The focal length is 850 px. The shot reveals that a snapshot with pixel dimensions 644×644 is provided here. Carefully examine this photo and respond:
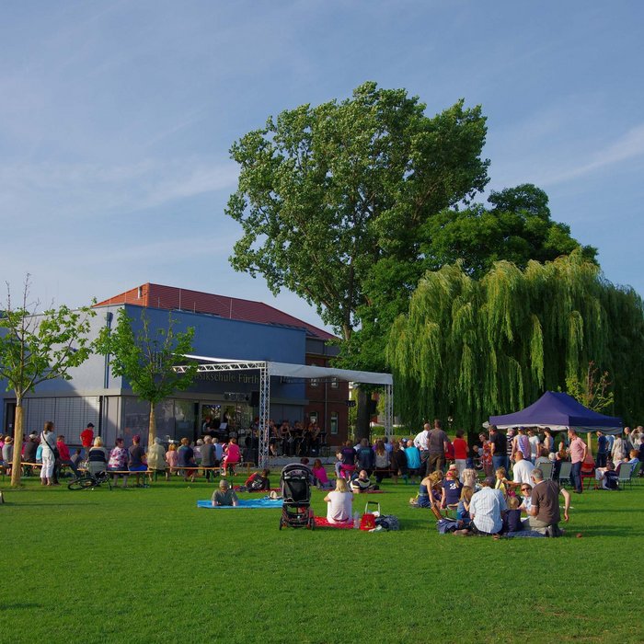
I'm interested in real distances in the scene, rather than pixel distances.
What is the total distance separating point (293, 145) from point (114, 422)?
16.7 m

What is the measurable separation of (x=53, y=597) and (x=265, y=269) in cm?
3434

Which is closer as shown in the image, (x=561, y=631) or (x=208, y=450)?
(x=561, y=631)

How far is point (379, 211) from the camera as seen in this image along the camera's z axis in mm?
39938

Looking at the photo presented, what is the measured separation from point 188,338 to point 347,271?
1291 cm

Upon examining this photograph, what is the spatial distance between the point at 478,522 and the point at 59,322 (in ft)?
44.6

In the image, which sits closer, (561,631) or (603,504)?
(561,631)

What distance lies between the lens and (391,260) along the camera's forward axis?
122 feet

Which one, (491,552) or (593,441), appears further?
(593,441)

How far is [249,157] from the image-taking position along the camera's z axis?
139 ft

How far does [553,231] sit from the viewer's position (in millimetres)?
36188

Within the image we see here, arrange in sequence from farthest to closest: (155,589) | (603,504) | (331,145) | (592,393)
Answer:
(331,145) → (592,393) → (603,504) → (155,589)

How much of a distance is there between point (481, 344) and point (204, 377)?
36.7 ft

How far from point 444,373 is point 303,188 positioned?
1227 cm

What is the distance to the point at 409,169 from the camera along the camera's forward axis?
3900cm

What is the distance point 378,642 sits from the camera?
21.4 feet

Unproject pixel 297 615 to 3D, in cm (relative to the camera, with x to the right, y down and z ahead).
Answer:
(-21, 251, 729)

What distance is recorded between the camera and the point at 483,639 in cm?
663

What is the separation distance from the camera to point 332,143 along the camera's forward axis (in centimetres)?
3891

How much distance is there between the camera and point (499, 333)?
3120 cm

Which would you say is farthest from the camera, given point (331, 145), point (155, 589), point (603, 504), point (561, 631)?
point (331, 145)

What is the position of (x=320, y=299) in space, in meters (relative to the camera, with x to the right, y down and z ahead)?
(-0.07, -1.10, 41.50)

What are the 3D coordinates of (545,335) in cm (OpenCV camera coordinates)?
(827, 49, 3161)
